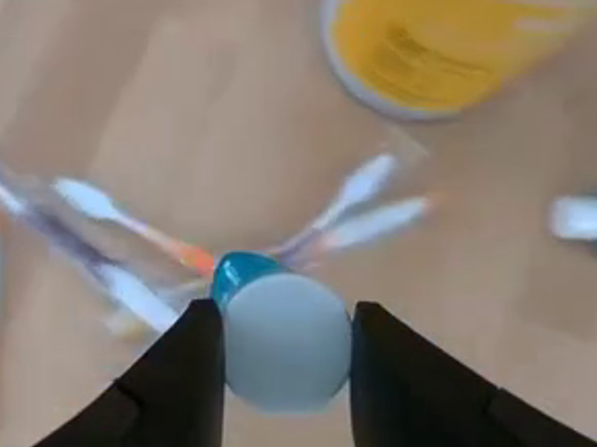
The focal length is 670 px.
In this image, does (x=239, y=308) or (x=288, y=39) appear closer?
(x=239, y=308)

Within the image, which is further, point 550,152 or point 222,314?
point 550,152

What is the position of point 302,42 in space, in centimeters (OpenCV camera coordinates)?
(0.1, -10.0, 36.8)

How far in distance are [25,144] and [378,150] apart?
0.187 metres

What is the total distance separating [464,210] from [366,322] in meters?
0.285

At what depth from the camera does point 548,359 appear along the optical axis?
1.207 feet

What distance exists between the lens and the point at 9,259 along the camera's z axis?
0.319 metres

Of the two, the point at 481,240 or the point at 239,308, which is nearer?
the point at 239,308

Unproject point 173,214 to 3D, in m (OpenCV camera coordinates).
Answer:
(-0.065, -0.005, 0.339)

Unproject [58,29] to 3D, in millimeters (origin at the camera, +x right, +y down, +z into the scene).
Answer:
(-129, -104, 342)

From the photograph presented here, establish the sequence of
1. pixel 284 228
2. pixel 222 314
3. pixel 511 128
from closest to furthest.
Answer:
pixel 222 314 < pixel 284 228 < pixel 511 128

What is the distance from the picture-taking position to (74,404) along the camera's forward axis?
31.5cm

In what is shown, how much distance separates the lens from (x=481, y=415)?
0.071 meters

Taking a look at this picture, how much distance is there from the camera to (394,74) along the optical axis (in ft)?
1.062

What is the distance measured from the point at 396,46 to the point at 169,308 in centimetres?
15.9

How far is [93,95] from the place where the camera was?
34.1 centimetres

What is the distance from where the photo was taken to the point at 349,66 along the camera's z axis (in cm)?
34.5

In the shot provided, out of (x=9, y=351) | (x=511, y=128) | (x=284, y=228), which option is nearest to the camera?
(x=9, y=351)

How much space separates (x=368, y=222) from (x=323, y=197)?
0.027 metres

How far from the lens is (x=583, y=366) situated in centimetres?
37.1

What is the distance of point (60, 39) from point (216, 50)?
84 mm

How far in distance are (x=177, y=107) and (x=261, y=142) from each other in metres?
0.049

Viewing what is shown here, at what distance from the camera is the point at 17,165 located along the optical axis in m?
0.327
